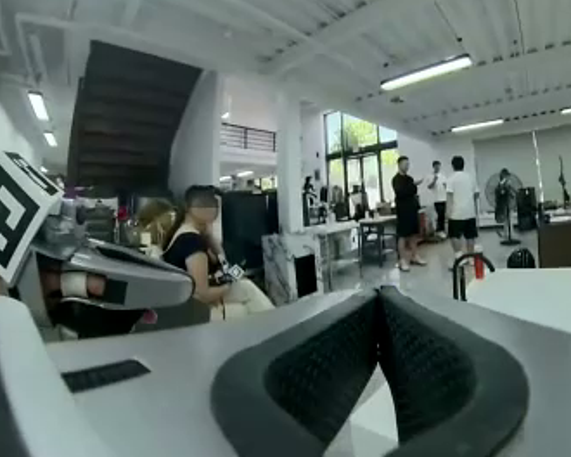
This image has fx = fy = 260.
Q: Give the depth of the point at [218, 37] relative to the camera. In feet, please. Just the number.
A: 7.8
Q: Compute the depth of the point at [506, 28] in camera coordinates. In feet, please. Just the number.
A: 5.0
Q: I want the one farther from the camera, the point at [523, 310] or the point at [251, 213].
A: point at [251, 213]
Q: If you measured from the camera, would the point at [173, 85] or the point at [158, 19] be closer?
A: point at [158, 19]
